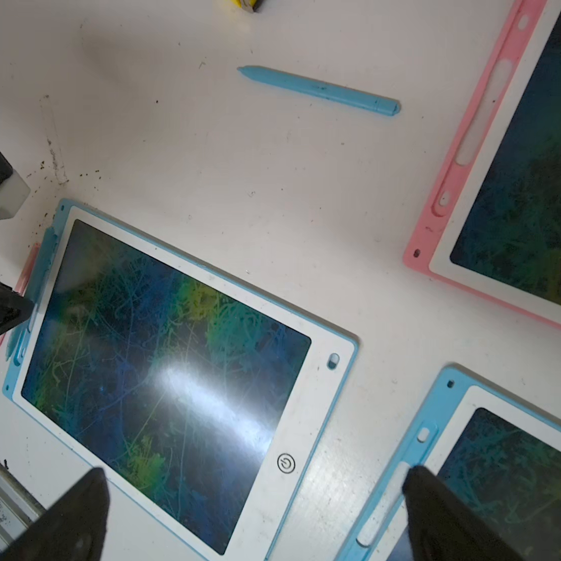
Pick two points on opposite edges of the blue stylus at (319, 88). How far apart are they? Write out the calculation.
True span ≈ 12.1 cm
Opposite edges: (238, 67), (399, 109)
Span in pixels = sqrt((399 - 238)^2 + (109 - 67)^2) = 166 px
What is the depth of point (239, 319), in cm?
25.2
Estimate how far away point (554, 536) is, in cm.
18.7
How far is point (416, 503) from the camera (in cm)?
9.4
